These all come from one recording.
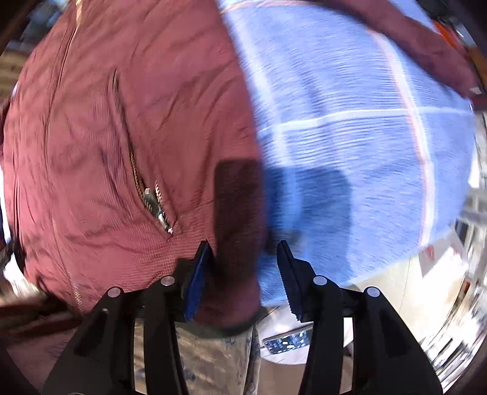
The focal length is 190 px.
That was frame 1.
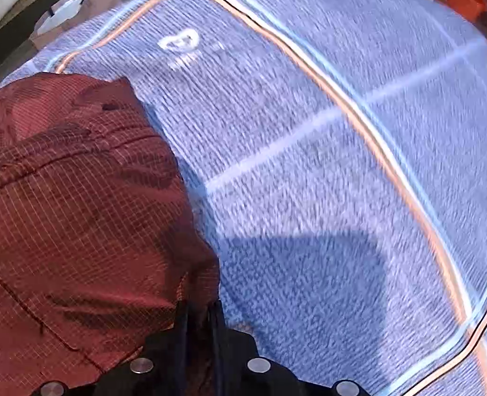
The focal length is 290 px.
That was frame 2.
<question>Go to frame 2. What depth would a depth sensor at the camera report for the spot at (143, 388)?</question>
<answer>Along the camera's viewing axis, the spot at (143, 388) is 6.0 cm out.</answer>
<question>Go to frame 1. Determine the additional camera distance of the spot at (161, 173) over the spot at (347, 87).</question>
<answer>The depth gap between the spot at (347, 87) and the farther spot at (161, 173) is 3.7 cm.</answer>
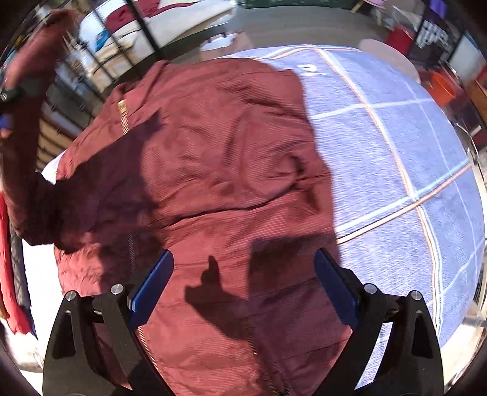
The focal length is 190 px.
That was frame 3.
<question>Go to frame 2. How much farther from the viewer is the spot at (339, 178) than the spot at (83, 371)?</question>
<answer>From the camera, the spot at (339, 178) is more distant than the spot at (83, 371) by 4.7 cm.</answer>
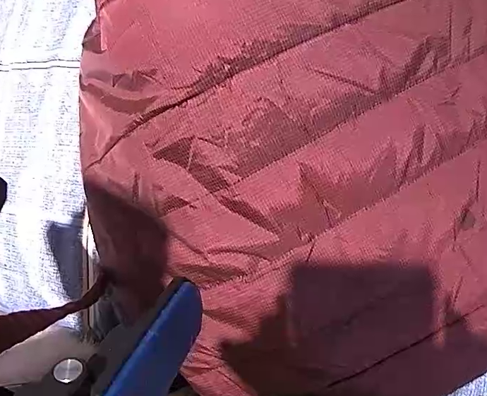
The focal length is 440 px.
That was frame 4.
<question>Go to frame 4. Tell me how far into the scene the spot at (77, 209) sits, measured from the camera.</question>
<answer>The z-distance from the camera to the spot at (77, 209) is 43.9 cm.</answer>
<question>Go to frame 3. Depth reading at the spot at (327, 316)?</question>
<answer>The image puts the spot at (327, 316) at a depth of 16.5 cm.</answer>
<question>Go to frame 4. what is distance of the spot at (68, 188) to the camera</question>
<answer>The image puts the spot at (68, 188) at a depth of 44.3 cm.</answer>
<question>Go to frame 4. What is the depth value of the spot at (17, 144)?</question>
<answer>The distance between the lens and the spot at (17, 144) is 46.1 cm.</answer>
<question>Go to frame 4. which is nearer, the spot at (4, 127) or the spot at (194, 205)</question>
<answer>Between the spot at (4, 127) and the spot at (194, 205), the lens is nearest to the spot at (194, 205).</answer>
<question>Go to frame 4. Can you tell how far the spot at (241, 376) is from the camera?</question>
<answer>From the lens, the spot at (241, 376) is about 39.2 cm away.</answer>
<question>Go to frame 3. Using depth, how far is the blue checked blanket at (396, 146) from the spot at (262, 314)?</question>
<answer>The blue checked blanket at (396, 146) and the spot at (262, 314) are 30.9 cm apart.</answer>
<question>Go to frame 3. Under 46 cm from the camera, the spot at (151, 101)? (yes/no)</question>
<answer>yes</answer>
